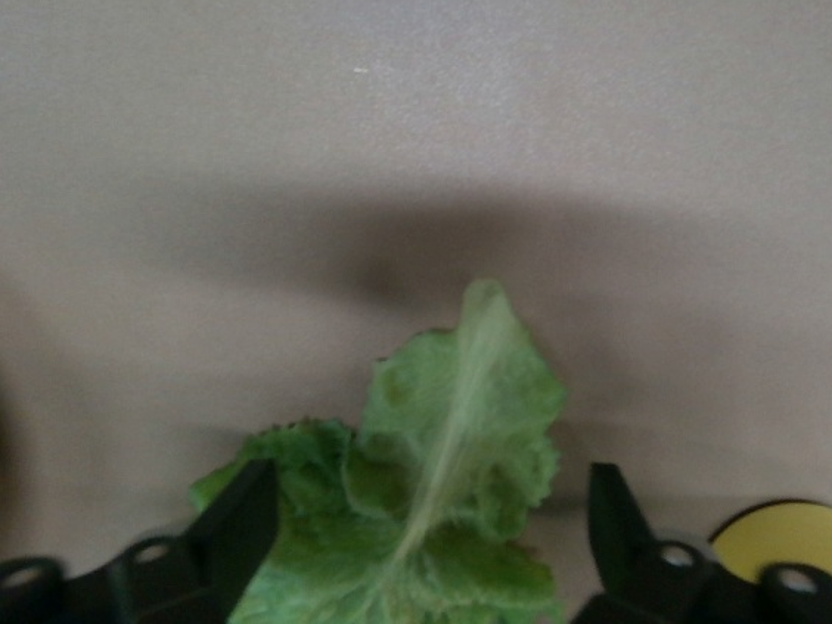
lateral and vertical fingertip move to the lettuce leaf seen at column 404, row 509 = 1 cm left and 1 cm down
